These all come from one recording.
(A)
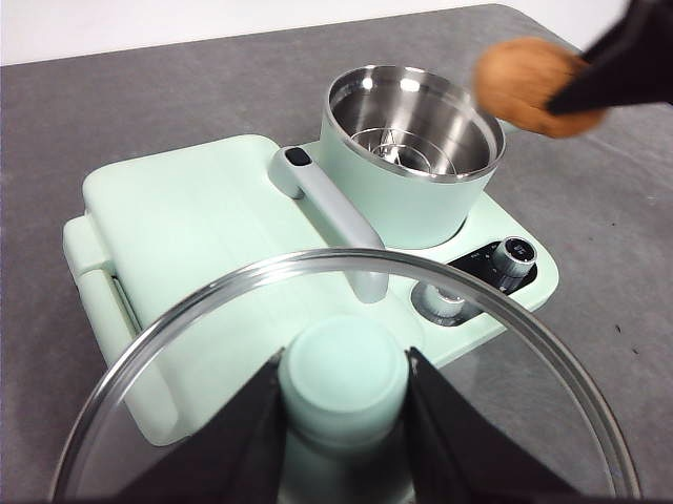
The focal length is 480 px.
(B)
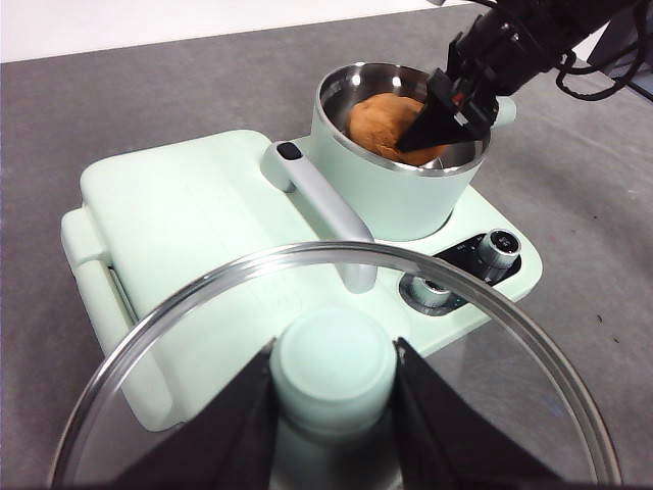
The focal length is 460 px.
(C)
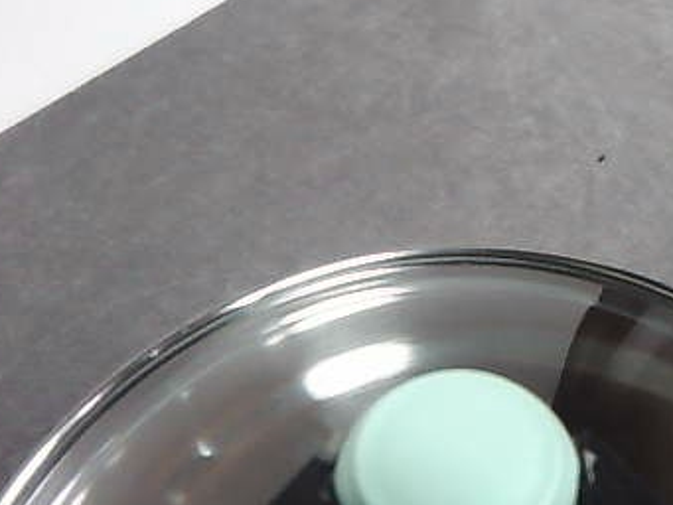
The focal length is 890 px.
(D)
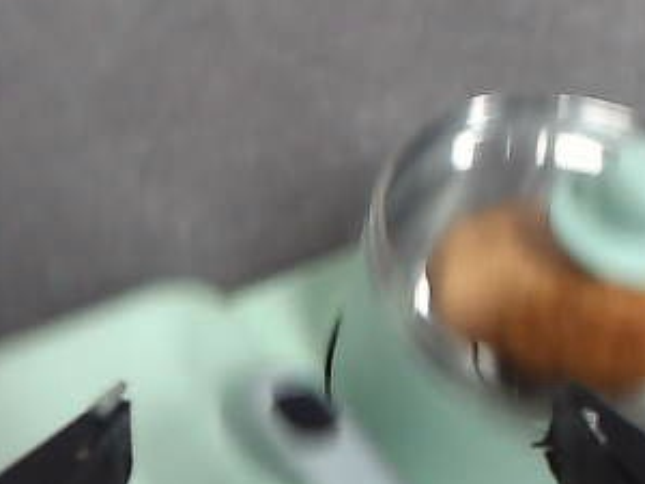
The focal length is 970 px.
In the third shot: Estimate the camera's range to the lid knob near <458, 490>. 10.2cm
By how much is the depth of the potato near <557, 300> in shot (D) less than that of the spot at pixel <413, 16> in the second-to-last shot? 23.0cm
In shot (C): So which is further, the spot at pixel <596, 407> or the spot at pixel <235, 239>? The spot at pixel <235, 239>
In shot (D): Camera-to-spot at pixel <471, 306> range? 33.5cm
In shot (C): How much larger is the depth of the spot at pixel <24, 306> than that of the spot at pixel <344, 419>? 23.1cm
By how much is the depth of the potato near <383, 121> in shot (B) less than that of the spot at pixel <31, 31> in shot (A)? 15.2cm
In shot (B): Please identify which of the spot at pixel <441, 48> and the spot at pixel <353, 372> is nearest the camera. The spot at pixel <353, 372>
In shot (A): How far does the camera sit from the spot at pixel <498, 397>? 40.4cm
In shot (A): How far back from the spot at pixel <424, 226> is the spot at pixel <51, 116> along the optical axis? 13.0cm
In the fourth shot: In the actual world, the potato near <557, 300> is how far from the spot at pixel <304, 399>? 9.6cm
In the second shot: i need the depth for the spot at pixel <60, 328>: 37.0cm
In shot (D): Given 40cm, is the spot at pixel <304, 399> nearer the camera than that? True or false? True
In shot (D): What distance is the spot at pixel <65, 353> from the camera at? 33.8cm
